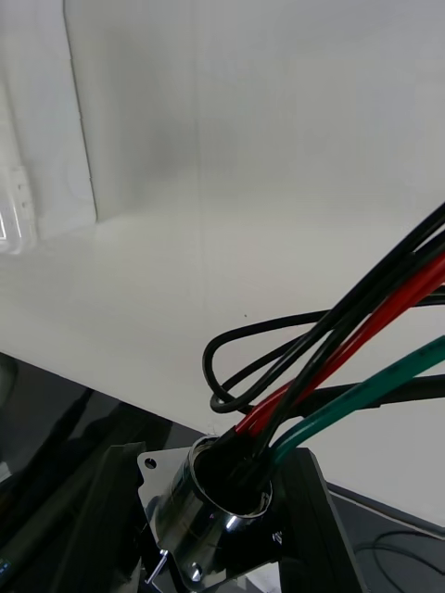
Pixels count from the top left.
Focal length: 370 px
Q: depth of the spot at pixel (124, 136)
I need it in millimetres. Roughly is fine.
A: Looks like 339 millimetres.
Q: How much distance separates the camera from the spot at pixel (206, 107)? I need it in millimetres. Roughly is fine.
A: It's roughly 294 millimetres from the lens.
Q: Report the depth difference of the spot at pixel (205, 411) with respect to the spot at pixel (289, 238). I need it in millimetres. Roughly is fine.
A: About 116 millimetres.
Q: What is the Euclidean distance between the shiny round metal socket at pixel (216, 500) and the spot at pixel (289, 238)? I need it in millimetres. Roughly is fine.
A: Estimated: 237 millimetres.
Q: Which lies at a shorter distance from the camera: the shiny round metal socket at pixel (216, 500) or the spot at pixel (119, 132)?
A: That would be the shiny round metal socket at pixel (216, 500).
Q: I need to know if the spot at pixel (24, 78) is closer than 630 millimetres to the camera. (yes/no)
A: Yes
Q: How far does the camera sit from the spot at pixel (194, 388)? I need it in millimetres. Roughly is fine.
A: I'd estimate 410 millimetres.
Q: What is the distance between the spot at pixel (194, 388) and the spot at pixel (124, 136), measured point to point? I need it in millimetres. Roughly is fine.
A: My estimate is 271 millimetres.
